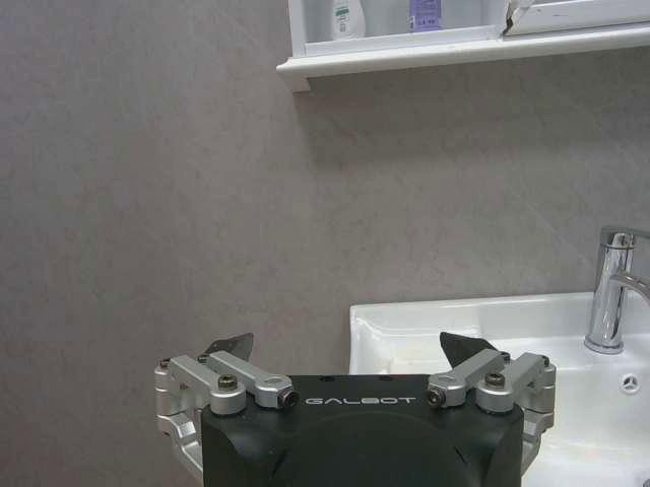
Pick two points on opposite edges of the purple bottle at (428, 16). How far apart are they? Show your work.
Actual size: about 3.9 cm
Edges: (410, 16), (440, 16)
Apparent size = 440 - 410 = 30 px
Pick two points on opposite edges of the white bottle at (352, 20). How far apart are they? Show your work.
Actual size: about 4.4 cm
Edges: (332, 20), (365, 20)
Apparent size = 365 - 332 = 33 px
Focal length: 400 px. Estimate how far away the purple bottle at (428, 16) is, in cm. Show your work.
Distance from the camera = focal length * actual size / apparent size = 400 * 3.9 / 30 = 52.0 cm
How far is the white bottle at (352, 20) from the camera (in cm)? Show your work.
Distance from the camera = focal length * actual size / apparent size = 400 * 4.4 / 33 = 53.3 cm
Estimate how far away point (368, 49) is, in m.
0.526
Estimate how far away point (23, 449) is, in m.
0.812
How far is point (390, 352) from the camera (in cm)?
64.9
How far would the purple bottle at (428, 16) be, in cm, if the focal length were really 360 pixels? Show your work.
Distance from the camera = focal length * actual size / apparent size = 360 * 3.9 / 30 = 46.8 cm
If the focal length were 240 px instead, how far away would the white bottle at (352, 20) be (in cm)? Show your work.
Distance from the camera = focal length * actual size / apparent size = 240 * 4.4 / 33 = 32.0 cm
